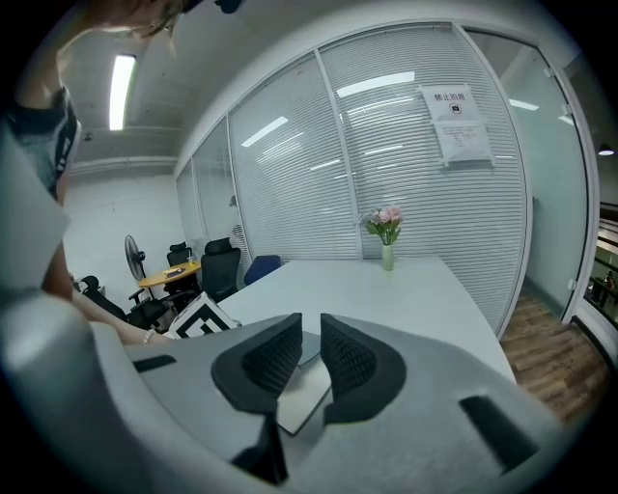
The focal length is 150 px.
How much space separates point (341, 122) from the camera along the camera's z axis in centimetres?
73.3

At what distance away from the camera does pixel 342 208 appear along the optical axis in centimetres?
88.5

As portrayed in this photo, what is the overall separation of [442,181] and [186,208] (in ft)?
10.931

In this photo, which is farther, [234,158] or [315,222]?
[234,158]

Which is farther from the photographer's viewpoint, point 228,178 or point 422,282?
point 228,178

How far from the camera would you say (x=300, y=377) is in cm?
23.3

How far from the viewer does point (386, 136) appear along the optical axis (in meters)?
0.646

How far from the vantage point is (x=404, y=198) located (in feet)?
2.281

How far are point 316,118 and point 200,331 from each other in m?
1.161

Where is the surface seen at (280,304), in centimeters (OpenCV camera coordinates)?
(-12.7, 24.5, 54.8)

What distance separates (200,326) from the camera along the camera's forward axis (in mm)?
135

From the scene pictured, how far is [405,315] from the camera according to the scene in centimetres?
35.0

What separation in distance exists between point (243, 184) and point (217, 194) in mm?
538

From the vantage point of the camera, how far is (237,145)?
1.174m

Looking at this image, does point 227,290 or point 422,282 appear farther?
point 227,290

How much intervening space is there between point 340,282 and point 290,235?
613 millimetres

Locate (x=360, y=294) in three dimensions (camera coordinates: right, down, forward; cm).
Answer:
(18.3, 19.6, 51.8)

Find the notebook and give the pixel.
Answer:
(307, 392)
